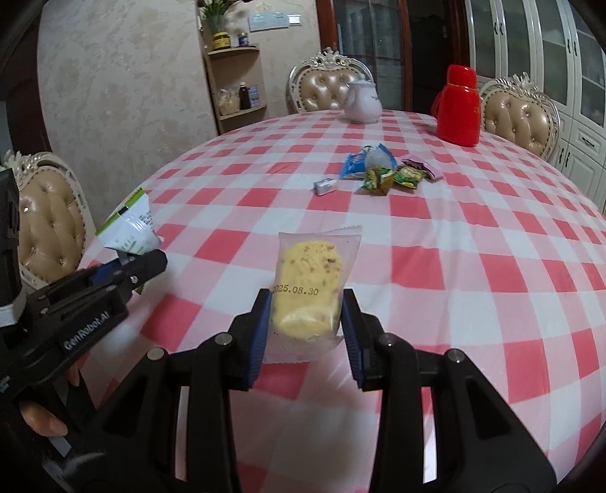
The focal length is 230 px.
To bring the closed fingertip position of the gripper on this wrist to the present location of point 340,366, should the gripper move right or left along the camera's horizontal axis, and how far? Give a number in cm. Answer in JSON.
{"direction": "right", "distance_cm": 2.3}

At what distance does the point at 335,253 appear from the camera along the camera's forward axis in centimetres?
12.8

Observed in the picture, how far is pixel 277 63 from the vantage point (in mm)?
1127

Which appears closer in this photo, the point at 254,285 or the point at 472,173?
the point at 254,285

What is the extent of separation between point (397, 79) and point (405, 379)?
81.80 inches

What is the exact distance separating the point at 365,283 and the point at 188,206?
31.3 centimetres

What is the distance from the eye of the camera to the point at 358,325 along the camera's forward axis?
87mm

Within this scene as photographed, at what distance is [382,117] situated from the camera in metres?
0.743

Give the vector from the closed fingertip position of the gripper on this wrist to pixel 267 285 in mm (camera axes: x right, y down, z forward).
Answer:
(-38, 9, 83)

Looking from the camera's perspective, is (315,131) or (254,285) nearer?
(254,285)

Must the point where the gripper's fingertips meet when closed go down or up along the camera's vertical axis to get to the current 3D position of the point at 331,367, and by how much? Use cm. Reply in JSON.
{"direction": "down", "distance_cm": 5.6}

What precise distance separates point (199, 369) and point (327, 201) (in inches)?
11.05

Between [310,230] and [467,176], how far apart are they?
324mm

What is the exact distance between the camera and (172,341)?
0.166m

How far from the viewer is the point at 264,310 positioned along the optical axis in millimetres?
99

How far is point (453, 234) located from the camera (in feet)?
0.779

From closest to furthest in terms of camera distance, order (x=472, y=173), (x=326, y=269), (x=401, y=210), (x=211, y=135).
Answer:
(x=326, y=269), (x=401, y=210), (x=472, y=173), (x=211, y=135)

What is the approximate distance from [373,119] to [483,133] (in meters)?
0.472

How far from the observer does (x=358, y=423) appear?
110 mm

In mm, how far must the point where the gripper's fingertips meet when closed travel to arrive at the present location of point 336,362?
60

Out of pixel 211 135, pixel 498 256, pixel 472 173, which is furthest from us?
pixel 211 135

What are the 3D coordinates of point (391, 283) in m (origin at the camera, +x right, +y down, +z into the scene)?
(0.076, 0.043, 0.198)

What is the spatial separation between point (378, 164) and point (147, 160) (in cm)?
111.7

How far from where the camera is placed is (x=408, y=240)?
9.47 inches

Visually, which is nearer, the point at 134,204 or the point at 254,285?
the point at 134,204

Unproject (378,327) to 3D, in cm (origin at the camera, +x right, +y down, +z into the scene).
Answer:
(2.9, 3.7, 8.7)

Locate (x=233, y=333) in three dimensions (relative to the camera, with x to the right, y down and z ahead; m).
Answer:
(-0.029, 0.038, 0.083)
